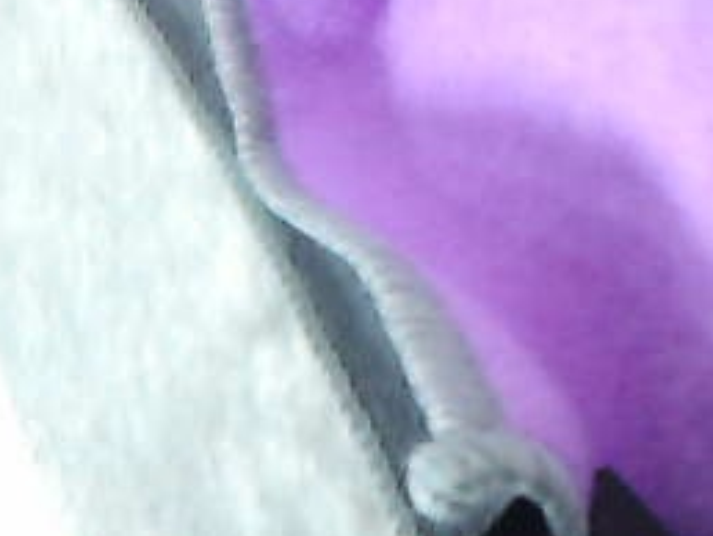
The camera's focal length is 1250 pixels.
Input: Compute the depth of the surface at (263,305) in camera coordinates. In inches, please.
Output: around 10.2 in
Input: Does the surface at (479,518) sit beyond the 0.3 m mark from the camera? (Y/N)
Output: N
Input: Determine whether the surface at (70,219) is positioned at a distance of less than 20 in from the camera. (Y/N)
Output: Y
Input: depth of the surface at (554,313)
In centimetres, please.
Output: around 14.7 cm
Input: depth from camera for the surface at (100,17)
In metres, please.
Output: around 0.318 m
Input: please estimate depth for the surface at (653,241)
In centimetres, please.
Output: around 14.1 cm
